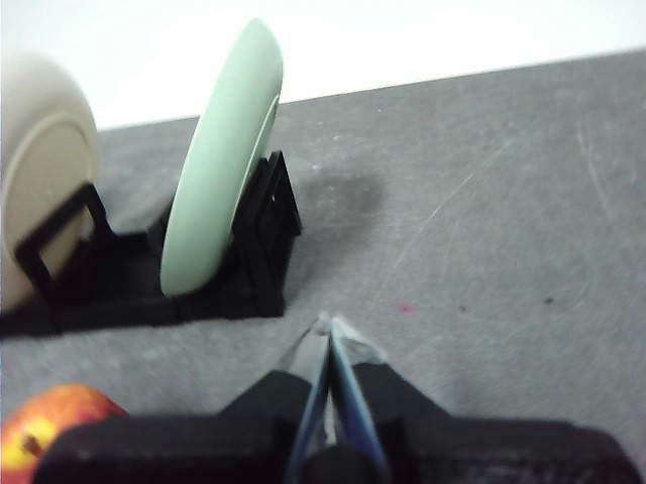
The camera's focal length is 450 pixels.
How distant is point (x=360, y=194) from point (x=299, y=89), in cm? about 36.9 cm
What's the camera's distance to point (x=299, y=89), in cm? about 74.9 cm
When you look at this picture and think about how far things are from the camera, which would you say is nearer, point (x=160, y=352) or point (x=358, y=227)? point (x=160, y=352)
